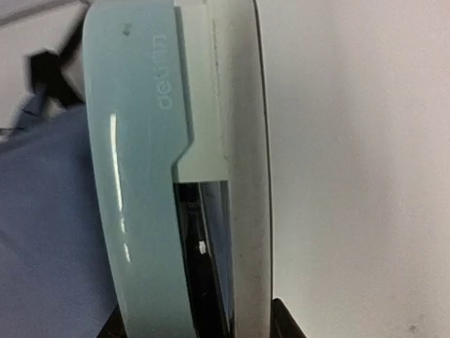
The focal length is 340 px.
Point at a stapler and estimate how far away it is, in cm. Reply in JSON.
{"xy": [173, 74], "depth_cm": 6.5}
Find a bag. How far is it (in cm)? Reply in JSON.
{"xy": [11, 296], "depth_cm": 18.6}
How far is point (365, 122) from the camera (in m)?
0.30
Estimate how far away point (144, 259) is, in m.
0.07
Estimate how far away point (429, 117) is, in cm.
27.8
